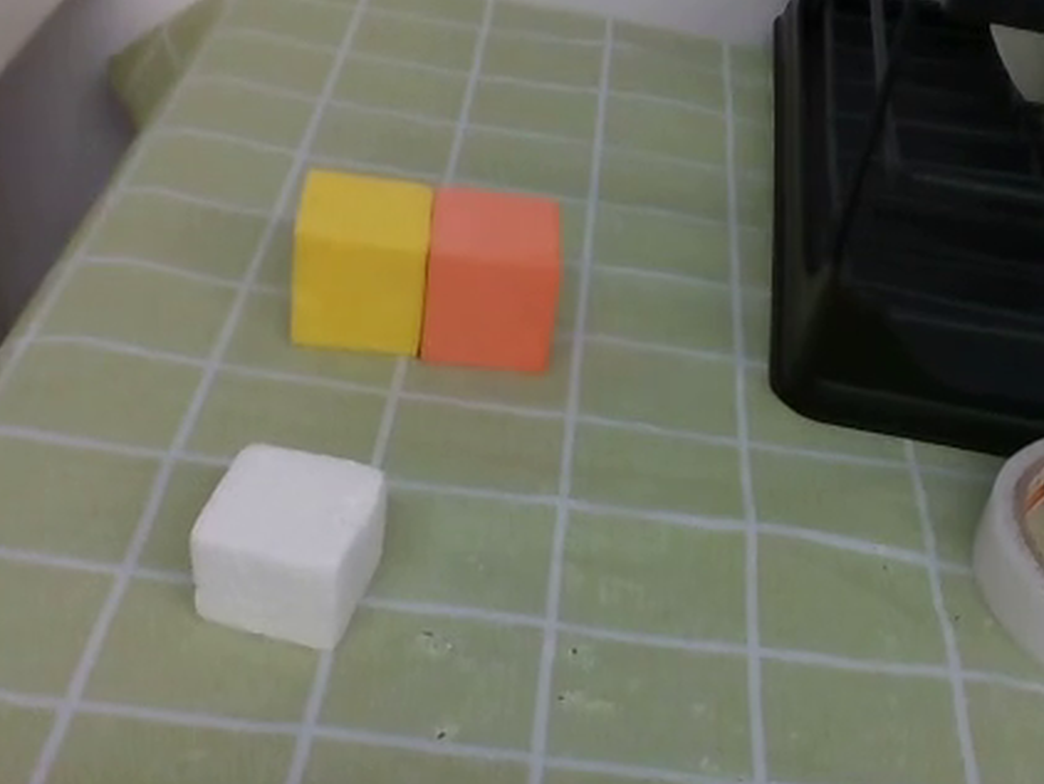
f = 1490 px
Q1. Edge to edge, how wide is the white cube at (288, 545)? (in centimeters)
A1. About 4.3cm, judging by the image.

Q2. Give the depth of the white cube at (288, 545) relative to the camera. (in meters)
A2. Maybe 0.319m.

